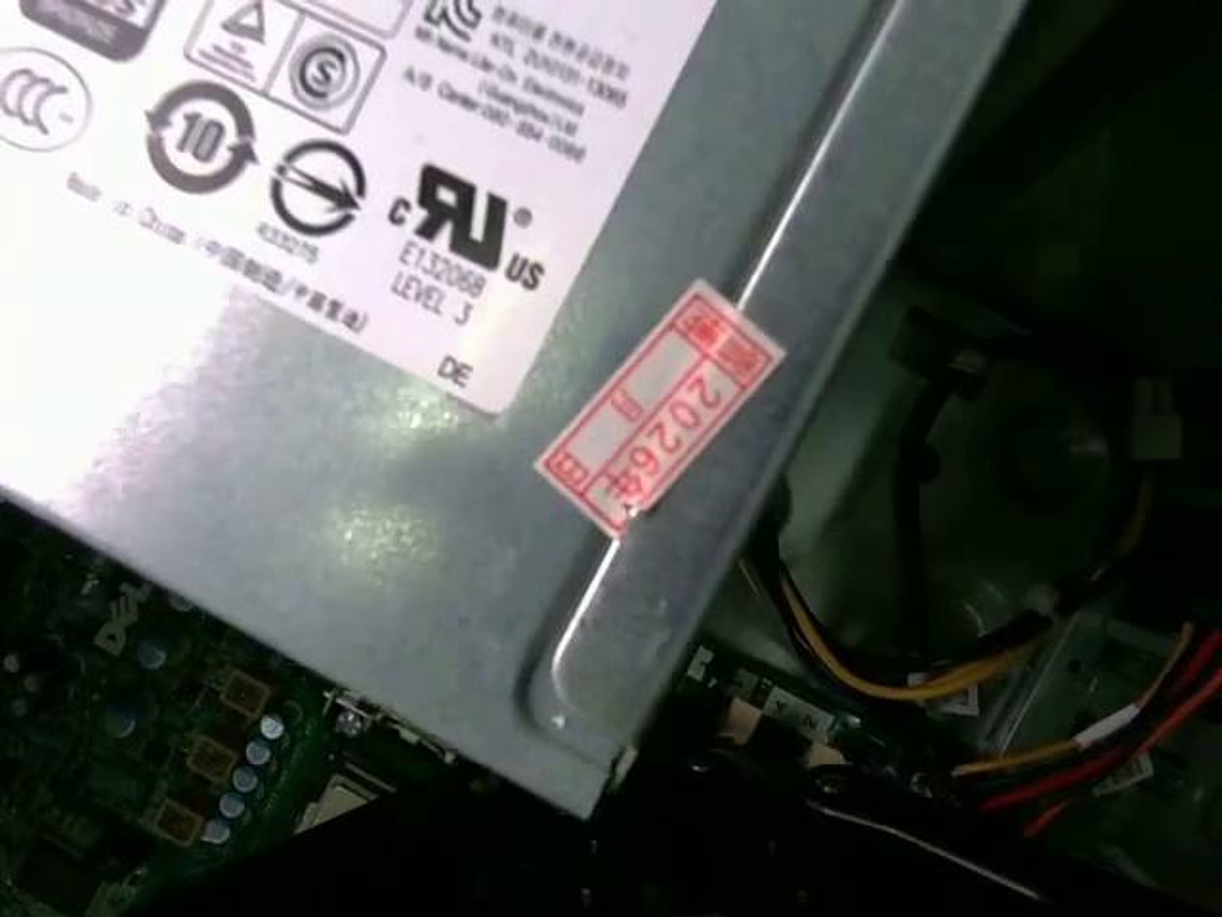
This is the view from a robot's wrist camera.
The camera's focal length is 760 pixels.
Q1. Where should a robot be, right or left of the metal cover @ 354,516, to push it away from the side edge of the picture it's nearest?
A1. left

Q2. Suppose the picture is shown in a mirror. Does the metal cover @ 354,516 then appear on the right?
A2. yes

